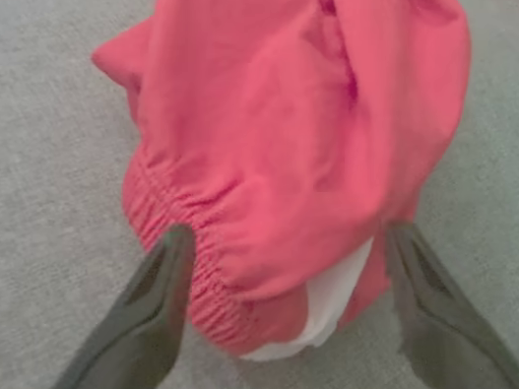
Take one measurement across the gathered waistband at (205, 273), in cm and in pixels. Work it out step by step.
Real size: about 6.2 cm
Edges: (131, 158), (252, 346)
Size in the image = sqrt((252 - 131)^2 + (346 - 158)^2) = 224 px
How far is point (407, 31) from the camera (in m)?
0.16
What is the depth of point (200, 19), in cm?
14.1
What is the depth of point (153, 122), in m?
0.13
